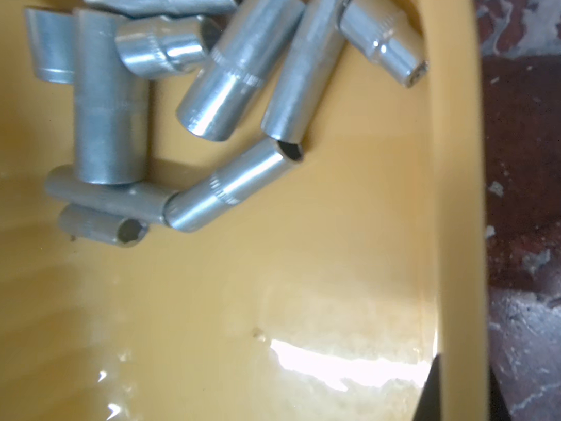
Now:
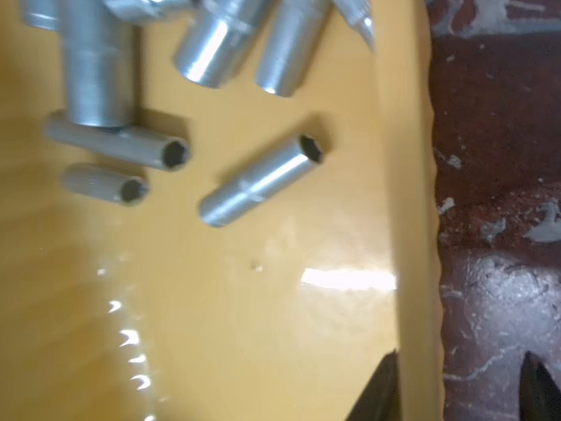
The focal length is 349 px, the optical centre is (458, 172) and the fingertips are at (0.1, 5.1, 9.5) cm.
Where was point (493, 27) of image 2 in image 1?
[542, 47]
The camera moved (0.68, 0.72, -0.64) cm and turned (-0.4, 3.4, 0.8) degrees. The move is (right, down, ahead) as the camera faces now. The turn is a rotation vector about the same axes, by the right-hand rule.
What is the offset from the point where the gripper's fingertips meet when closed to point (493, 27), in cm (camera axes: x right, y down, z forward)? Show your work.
Match in image 1: (542, 47)
Lens distortion: small
Without the rotation = (542, 47) rotated by (0.4, -3.4, -0.8) degrees = (519, 45)
Disparity in x = 519 − 493 = 26 px
Pixels from centre = 519 − 458 = 61 px
Depth = (focal length × move right − pixels from centre × move ahead) ÷ disparity = (349 × 0.68 − 61 × (-0.64)) ÷ 26 = (237.32 − (-39.04)) ÷ 26 = 276.36 ÷ 26 = 10.6 cm
Right of the camera ≈ 1.1 cm
Down from the camera ≈ -4.1 cm
Offset = (right, down, depth) − fingertips = (1.1, -4.1, 10.6) − (0.1, 5.1, 9.5) = (1.0, -9.2, 1.1) cm
Between the fingers? no
